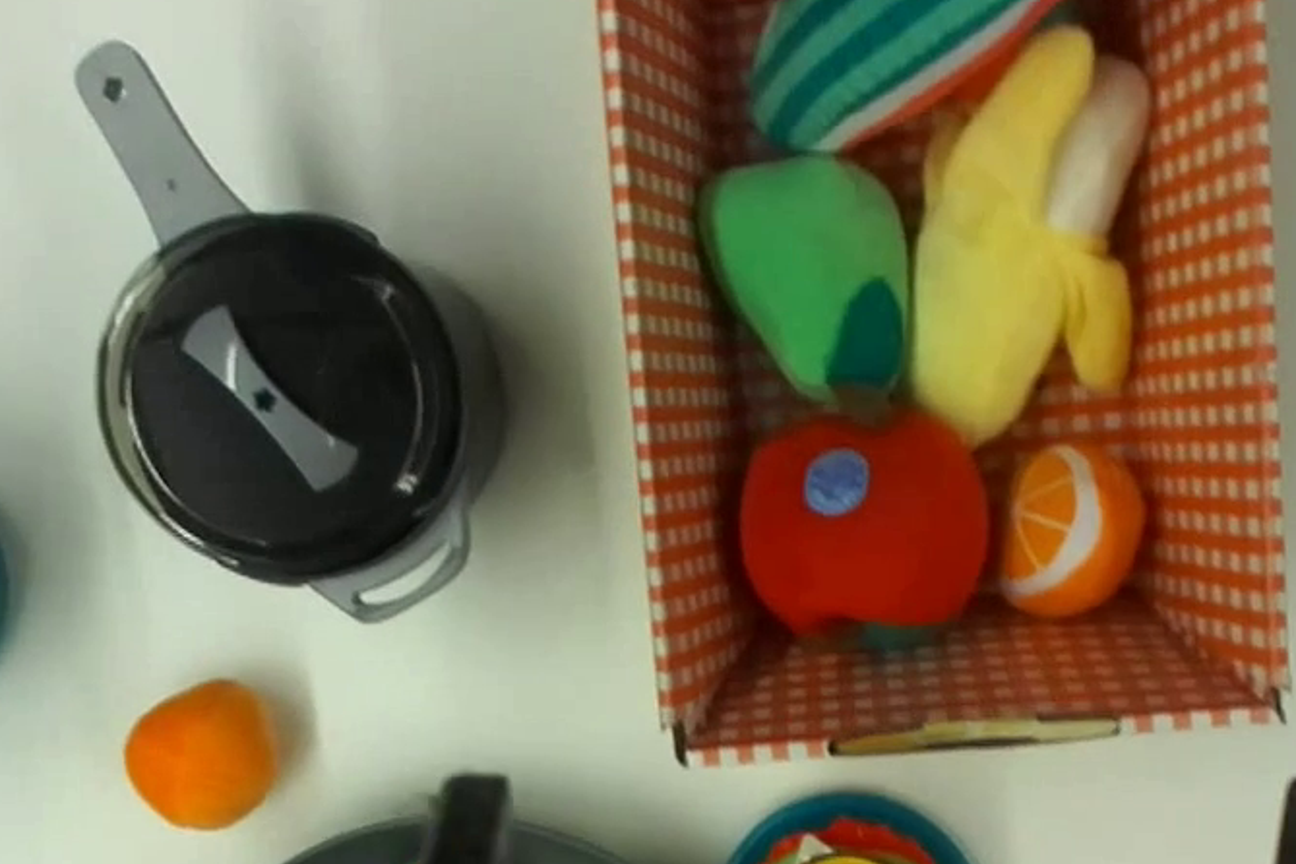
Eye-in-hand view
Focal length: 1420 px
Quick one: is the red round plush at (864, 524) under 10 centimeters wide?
yes

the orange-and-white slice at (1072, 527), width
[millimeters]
44 millimeters

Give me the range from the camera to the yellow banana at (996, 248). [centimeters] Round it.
43 centimeters

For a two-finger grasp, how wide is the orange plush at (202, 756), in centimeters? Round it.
6 centimeters

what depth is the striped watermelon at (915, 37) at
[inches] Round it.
15 inches

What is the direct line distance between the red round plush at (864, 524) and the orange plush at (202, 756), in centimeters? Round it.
26 centimeters

